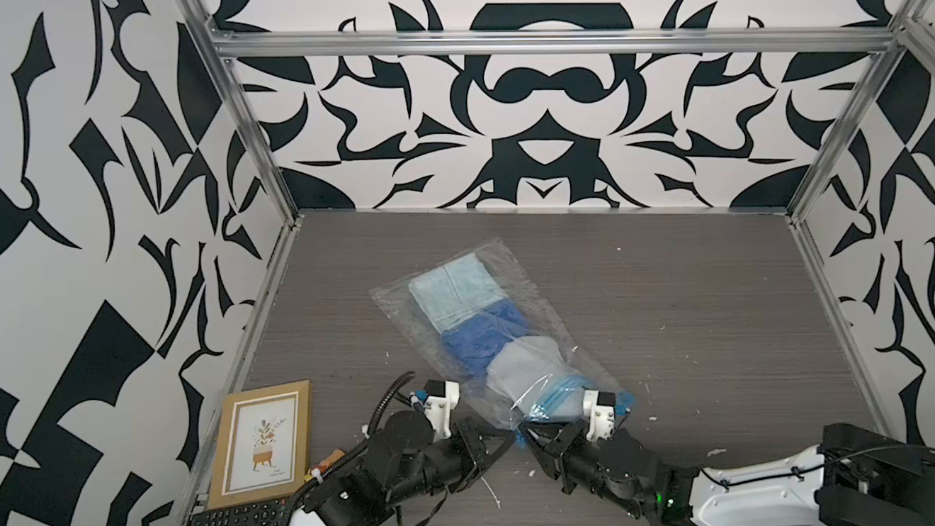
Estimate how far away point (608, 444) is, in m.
0.643
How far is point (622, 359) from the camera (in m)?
0.996
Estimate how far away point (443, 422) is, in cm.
72.5
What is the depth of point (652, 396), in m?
0.952
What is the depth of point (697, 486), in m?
0.626
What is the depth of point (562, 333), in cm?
101.9
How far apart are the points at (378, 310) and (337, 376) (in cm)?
14.2
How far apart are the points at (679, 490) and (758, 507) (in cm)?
12.7
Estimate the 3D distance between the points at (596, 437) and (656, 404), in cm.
24.2
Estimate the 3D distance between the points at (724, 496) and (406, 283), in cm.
69.7
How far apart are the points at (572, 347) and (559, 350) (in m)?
0.035
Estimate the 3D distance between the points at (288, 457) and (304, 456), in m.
0.027
